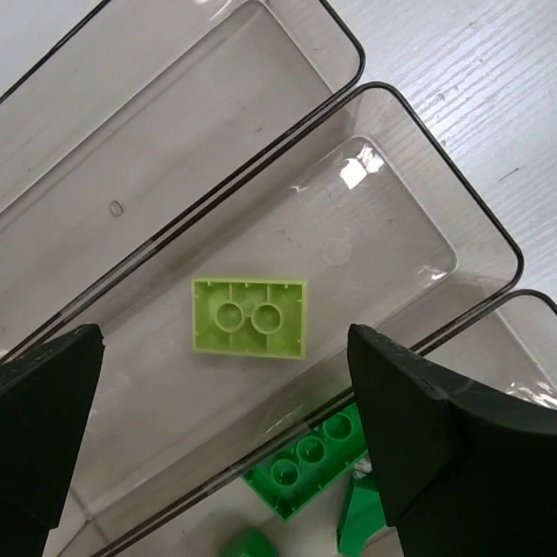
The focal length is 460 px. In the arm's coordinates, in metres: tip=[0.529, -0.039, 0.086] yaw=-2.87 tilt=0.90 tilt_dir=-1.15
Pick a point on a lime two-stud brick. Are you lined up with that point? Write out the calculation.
Lime two-stud brick: at (241, 316)
Where the gripper would land if lowered straight down: (242, 324)
Error right in the image ≈ 0.000 m
Error up in the image ≈ 0.004 m
Image right, in the arm's axes = (cos(yaw), sin(yaw)) = (cos(-2.87), sin(-2.87)) = (-0.963, -0.268)
Image up, in the arm's axes = (-sin(yaw), cos(yaw)) = (0.268, -0.963)
Move = error right × image right + error up × image up = 0.000 × (-0.963, -0.268) + 0.004 × (0.268, -0.963) = (0.001, -0.004) m
Goal = tip + move = (0.529, -0.039) + (0.001, -0.004) = (0.530, -0.043) m
Length of the move = √(0.001² + (-0.004)²) = 0.004 m
Lined up (within 0.02 m)? 0.004 < 0.02, so yes
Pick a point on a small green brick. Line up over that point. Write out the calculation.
Small green brick: at (296, 475)
Where the gripper would land if lowered straight down: (242, 324)
Error right in the image ≈ 0.021 m
Error up in the image ≈ -0.068 m
Image right, in the arm's axes = (cos(yaw), sin(yaw)) = (cos(-2.87), sin(-2.87)) = (-0.963, -0.268)
Image up, in the arm's axes = (-sin(yaw), cos(yaw)) = (0.268, -0.963)
Move = error right × image right + error up × image up = 0.021 × (-0.963, -0.268) + (-0.068) × (0.268, -0.963) = (-0.038, 0.060) m
Goal = tip + move = (0.529, -0.039) + (-0.038, 0.060) = (0.491, 0.021) m
Length of the move = √((-0.038)² + 0.060²) = 0.071 m
Lined up before the move (within 0.02 m)? 0.071 ≥ 0.02, so no
